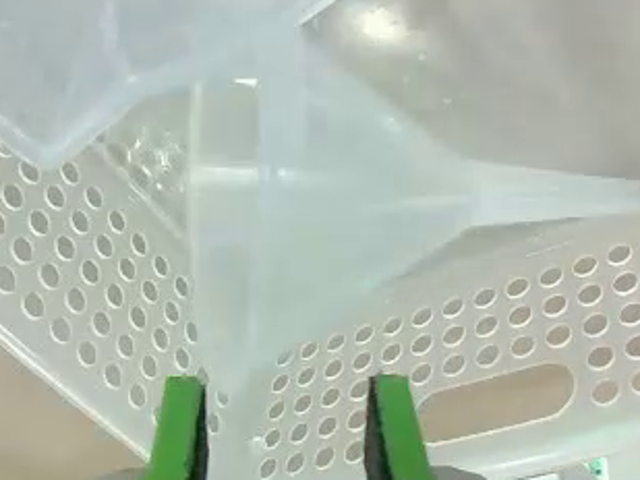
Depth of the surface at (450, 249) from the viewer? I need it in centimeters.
Roughly 26.9 cm
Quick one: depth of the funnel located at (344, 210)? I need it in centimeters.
Roughly 25.0 cm
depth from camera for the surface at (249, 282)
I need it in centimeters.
Roughly 27.0 cm
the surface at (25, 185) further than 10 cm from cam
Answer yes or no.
Yes
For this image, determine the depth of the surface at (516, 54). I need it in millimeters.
Roughly 206 mm
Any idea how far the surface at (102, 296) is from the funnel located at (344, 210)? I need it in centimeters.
Roughly 8.5 cm
